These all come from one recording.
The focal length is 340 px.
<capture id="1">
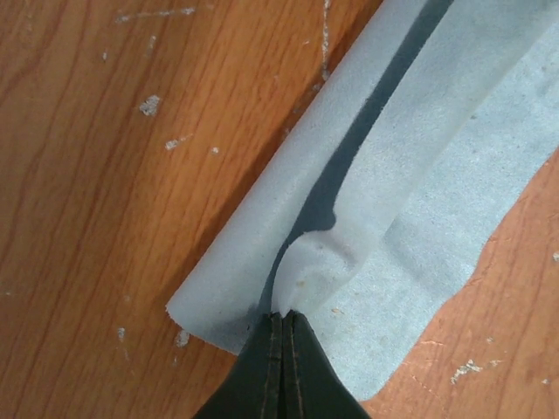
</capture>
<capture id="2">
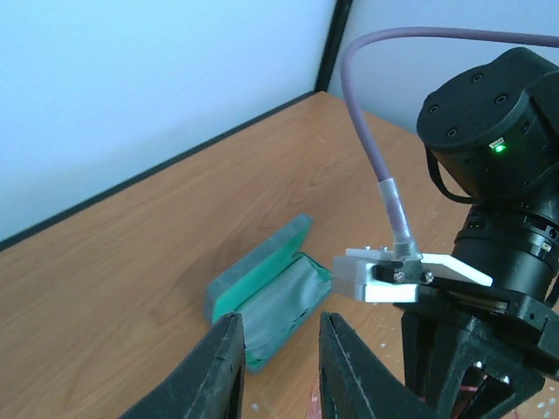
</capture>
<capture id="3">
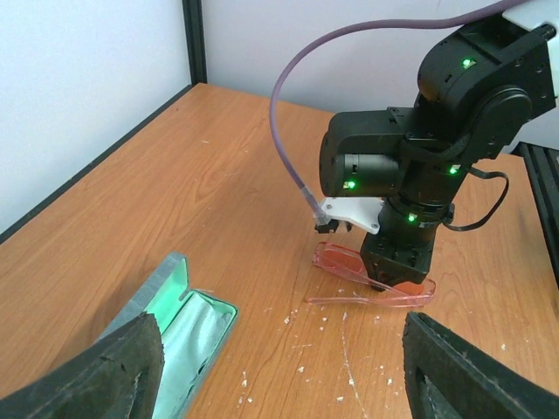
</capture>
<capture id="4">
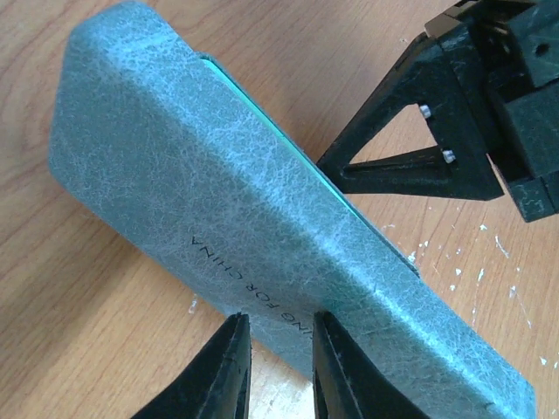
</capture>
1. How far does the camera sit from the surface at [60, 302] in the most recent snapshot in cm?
12.1 cm.
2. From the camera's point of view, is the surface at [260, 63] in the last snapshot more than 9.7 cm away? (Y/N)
Y.
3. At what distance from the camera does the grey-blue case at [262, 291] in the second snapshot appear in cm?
40.4 cm.
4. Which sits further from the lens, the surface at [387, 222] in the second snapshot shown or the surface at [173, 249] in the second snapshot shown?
The surface at [387, 222] in the second snapshot shown.
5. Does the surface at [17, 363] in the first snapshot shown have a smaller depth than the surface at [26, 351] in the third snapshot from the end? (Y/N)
Y.
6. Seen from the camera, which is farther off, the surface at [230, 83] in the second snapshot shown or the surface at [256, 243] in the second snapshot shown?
The surface at [230, 83] in the second snapshot shown.
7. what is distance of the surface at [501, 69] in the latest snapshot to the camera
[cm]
10.8 cm.
